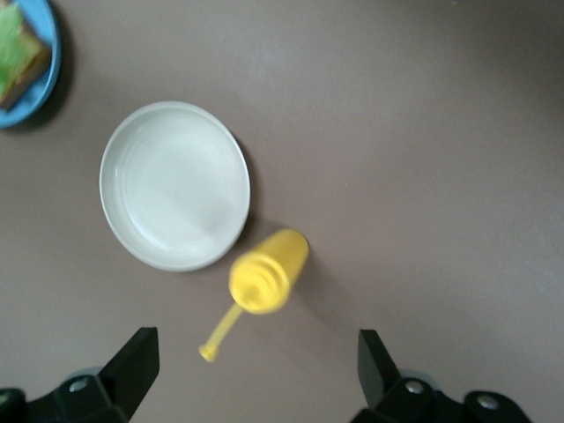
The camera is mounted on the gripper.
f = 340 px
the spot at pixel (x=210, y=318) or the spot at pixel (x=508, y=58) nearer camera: spot at pixel (x=508, y=58)
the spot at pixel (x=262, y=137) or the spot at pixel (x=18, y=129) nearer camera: spot at pixel (x=262, y=137)
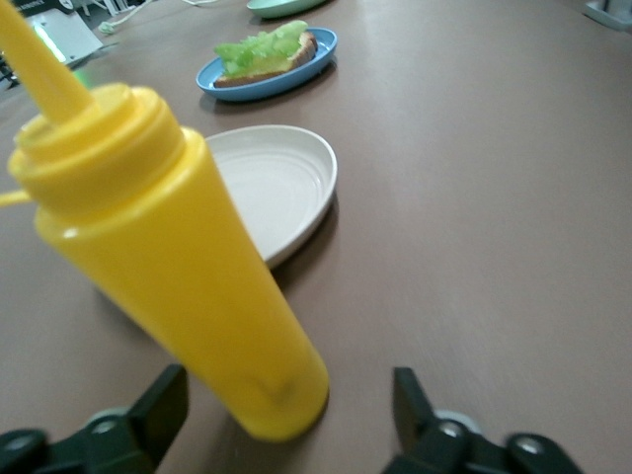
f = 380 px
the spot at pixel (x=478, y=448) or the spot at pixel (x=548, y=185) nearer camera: spot at pixel (x=478, y=448)
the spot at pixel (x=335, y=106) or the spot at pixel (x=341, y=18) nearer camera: spot at pixel (x=335, y=106)
